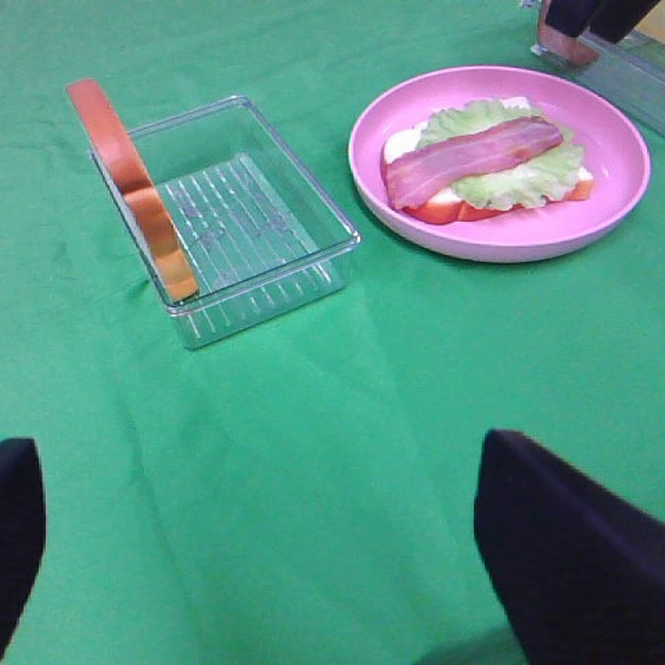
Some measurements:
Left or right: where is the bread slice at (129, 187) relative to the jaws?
Left.

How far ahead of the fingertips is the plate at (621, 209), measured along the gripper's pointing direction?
Approx. 351 mm.

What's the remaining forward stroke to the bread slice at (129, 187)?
Approx. 292 mm.

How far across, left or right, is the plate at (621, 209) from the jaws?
Right 249 mm.

